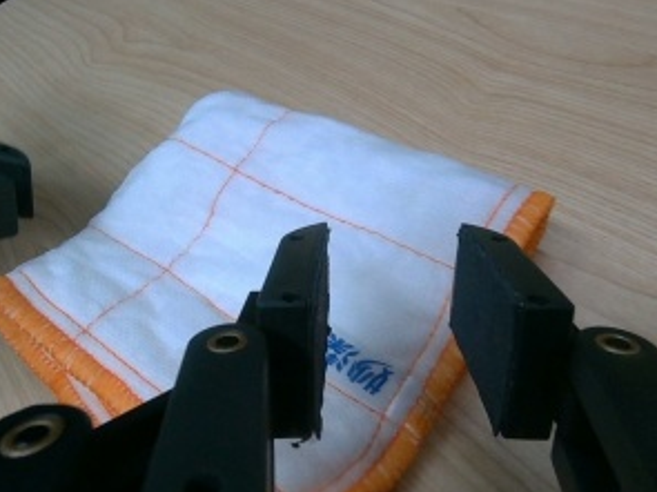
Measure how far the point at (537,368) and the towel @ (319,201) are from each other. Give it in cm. 10.5
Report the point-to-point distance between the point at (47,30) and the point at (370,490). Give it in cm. 40.4
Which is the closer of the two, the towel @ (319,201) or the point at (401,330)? point at (401,330)
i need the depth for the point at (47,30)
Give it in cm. 37.2
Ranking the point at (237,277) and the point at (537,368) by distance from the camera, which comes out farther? point at (237,277)
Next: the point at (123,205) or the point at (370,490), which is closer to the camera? point at (370,490)
